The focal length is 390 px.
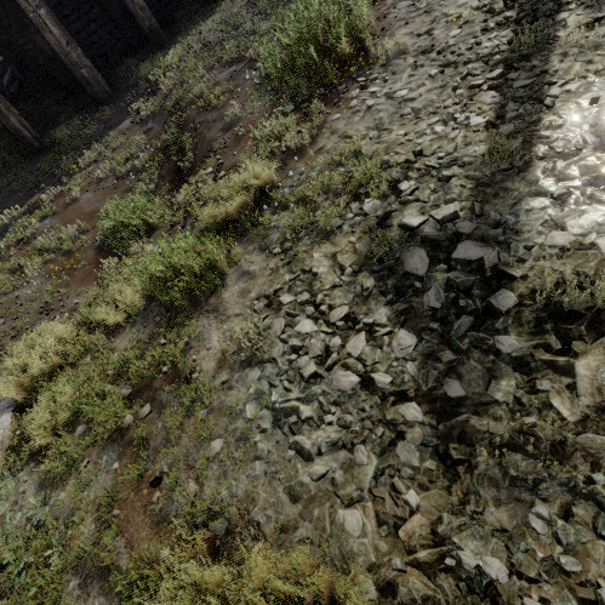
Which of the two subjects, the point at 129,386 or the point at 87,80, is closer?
the point at 129,386

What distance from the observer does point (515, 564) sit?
1.90m

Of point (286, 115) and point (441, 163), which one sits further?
point (286, 115)

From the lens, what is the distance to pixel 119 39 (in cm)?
1215

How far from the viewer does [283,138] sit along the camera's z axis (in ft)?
15.5

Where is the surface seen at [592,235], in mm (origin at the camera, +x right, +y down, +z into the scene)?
(1907, -447, 2615)

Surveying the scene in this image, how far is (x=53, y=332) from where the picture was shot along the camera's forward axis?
179 inches

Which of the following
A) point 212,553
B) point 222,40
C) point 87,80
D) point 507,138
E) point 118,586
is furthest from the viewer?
point 87,80

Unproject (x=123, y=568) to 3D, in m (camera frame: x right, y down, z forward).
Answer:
(-1.17, 1.72, 2.56)

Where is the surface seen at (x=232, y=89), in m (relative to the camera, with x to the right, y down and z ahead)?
(-1.26, -3.80, 6.71)

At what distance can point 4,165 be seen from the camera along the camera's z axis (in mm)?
10542

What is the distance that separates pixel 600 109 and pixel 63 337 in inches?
231

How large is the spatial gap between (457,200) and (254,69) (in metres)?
5.41

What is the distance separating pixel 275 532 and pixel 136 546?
1001mm

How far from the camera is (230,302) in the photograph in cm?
370

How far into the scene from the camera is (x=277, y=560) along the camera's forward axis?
217 cm

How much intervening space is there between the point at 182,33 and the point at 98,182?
5902mm

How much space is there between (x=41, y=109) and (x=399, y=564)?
15.8 m

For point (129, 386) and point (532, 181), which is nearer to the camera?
point (532, 181)

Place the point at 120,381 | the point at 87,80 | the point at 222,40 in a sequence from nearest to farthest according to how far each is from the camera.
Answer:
1. the point at 120,381
2. the point at 222,40
3. the point at 87,80

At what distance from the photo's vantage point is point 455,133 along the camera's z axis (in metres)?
3.69

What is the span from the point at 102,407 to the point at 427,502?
2.84 m

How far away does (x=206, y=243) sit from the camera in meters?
4.15
